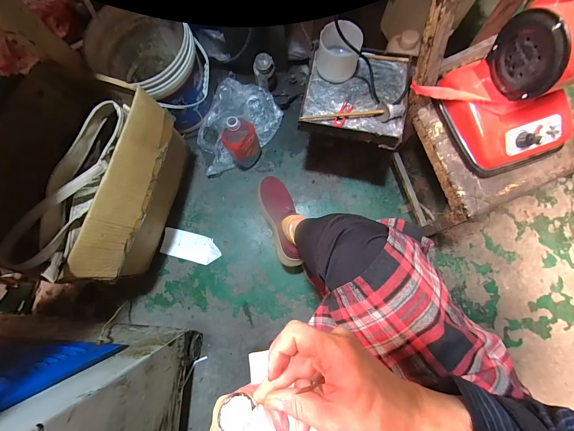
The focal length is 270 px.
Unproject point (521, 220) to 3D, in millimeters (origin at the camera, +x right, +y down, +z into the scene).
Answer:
(742, 14, 865)

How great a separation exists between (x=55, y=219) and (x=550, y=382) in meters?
1.28

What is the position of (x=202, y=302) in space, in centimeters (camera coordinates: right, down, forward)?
(-25.4, 26.1, 82.1)

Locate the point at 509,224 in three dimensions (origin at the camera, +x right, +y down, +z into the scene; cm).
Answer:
(69.1, 2.9, 85.1)

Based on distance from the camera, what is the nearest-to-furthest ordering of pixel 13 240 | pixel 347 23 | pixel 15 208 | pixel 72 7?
pixel 13 240 → pixel 347 23 → pixel 15 208 → pixel 72 7

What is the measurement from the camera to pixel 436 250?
0.83 m

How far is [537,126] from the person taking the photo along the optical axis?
513 millimetres

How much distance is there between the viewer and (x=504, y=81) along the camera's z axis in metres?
0.49

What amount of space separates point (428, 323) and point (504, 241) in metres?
0.78

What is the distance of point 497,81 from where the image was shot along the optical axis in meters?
0.50

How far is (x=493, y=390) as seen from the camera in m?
0.28

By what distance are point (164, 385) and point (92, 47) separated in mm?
834

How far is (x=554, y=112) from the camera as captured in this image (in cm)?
51.8

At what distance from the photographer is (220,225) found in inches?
33.91

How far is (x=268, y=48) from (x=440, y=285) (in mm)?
829

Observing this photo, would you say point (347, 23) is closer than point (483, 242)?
Yes

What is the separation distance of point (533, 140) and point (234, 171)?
73.6 centimetres

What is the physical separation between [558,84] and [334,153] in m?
0.54

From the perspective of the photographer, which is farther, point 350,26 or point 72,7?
point 72,7

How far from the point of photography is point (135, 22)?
81.1 cm

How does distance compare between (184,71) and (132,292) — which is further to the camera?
(132,292)

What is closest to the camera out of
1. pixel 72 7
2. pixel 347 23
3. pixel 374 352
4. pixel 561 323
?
pixel 374 352

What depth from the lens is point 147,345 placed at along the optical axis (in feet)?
1.85
